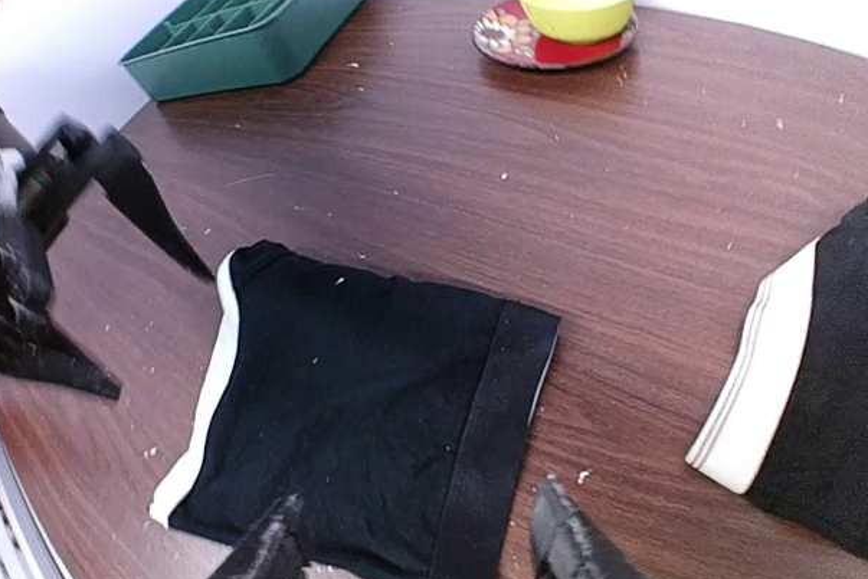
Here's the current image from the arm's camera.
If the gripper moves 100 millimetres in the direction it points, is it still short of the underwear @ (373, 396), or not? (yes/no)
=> Yes.
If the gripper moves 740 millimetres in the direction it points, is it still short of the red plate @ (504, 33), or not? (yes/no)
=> No.
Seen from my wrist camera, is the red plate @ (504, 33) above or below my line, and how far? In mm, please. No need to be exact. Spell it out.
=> One hundred fourteen millimetres up.
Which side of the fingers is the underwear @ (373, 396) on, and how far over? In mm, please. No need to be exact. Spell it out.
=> Twenty-five millimetres left.
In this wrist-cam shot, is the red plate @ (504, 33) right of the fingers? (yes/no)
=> Yes.
